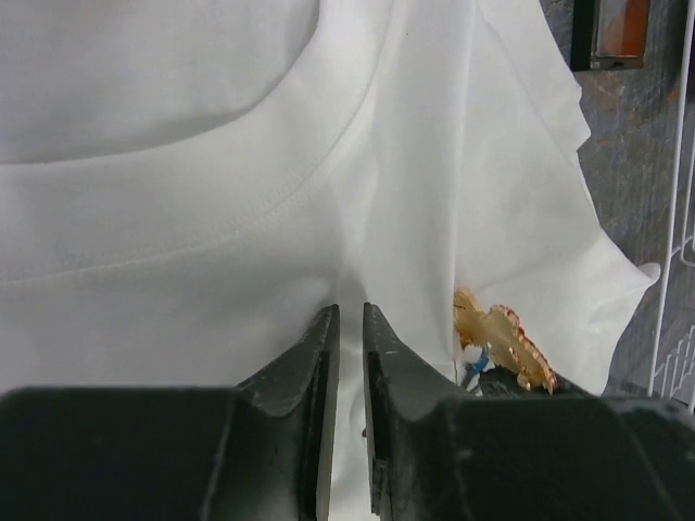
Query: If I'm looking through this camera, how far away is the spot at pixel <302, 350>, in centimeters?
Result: 10.3 cm
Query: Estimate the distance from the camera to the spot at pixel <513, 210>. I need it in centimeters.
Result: 19.3 cm
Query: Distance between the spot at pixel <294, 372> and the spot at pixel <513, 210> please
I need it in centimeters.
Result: 14.2 cm
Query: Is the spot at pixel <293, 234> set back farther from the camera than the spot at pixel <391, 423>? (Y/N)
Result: Y
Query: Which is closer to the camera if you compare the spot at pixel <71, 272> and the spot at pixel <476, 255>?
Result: The spot at pixel <71, 272>
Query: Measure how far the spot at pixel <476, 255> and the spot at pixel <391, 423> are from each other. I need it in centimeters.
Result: 13.6 cm
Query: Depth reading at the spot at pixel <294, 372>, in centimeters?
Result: 8.8 cm
